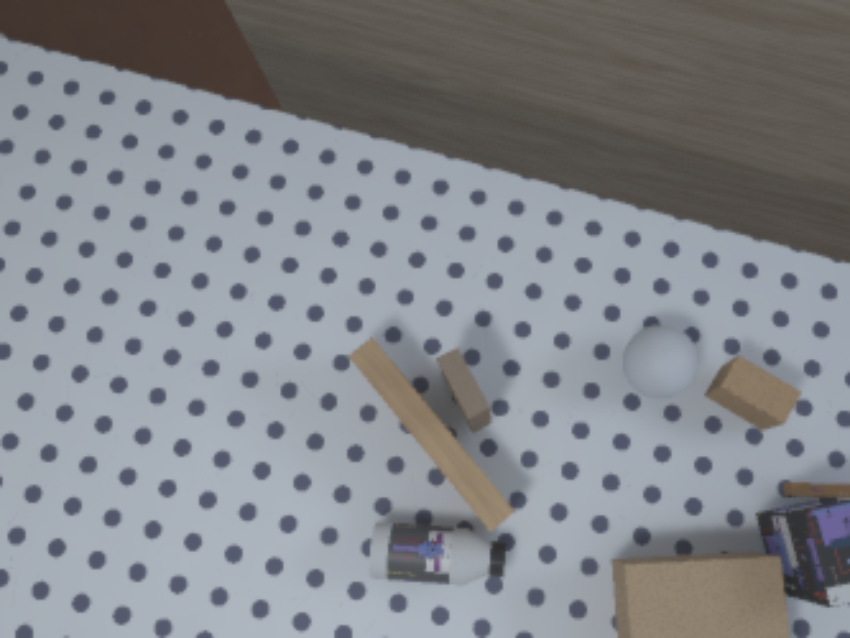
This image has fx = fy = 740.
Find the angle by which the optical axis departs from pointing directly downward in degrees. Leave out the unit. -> 16
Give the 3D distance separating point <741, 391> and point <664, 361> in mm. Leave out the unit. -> 73
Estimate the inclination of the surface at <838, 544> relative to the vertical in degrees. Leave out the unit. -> 90
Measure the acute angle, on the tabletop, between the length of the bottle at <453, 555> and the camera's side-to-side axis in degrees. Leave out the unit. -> 6
